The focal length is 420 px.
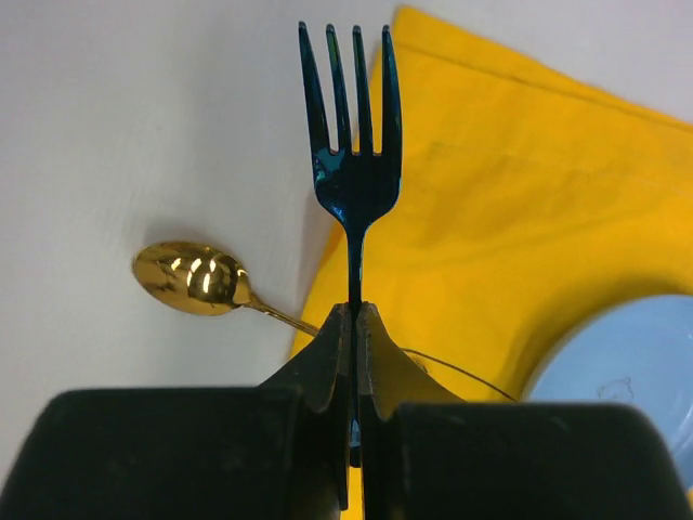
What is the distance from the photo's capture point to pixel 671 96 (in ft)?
0.904

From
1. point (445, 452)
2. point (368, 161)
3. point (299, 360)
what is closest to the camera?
point (445, 452)

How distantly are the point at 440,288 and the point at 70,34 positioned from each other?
0.818 ft

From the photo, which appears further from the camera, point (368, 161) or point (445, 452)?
point (368, 161)

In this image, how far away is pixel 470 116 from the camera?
254mm

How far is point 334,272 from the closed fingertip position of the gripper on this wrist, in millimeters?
118

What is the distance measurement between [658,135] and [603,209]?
5.9 cm

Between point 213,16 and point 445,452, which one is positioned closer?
point 445,452

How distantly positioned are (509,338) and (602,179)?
125 mm

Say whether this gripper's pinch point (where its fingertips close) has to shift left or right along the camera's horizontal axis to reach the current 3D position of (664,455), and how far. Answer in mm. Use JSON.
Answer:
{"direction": "right", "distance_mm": 22}

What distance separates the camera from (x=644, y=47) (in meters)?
0.263

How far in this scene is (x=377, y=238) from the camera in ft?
0.867

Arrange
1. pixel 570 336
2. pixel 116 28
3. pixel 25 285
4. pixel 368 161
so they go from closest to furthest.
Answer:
1. pixel 368 161
2. pixel 116 28
3. pixel 25 285
4. pixel 570 336

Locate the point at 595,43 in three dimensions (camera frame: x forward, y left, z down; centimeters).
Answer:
(25.7, -14.9, -13.3)

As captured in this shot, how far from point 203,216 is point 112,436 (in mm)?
226

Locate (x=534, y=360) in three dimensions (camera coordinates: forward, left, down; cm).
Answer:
(31.1, -13.5, 7.4)

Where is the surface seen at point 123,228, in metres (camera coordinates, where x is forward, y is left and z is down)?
(0.238, 0.129, -0.019)

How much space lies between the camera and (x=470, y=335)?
0.296 m

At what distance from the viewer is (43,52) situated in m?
0.209

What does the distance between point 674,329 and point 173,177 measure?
1.212 feet

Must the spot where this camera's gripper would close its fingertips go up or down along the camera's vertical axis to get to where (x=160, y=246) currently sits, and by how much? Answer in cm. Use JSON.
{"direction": "up", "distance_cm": 2.7}

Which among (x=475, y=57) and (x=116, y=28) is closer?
(x=116, y=28)

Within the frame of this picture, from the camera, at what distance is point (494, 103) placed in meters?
0.254

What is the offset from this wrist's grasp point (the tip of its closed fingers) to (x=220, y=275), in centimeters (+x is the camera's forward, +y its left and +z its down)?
(9.1, 7.6, -1.1)

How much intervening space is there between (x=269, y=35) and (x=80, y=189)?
132 mm

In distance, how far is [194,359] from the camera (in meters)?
0.267

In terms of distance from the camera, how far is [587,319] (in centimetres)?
30.4
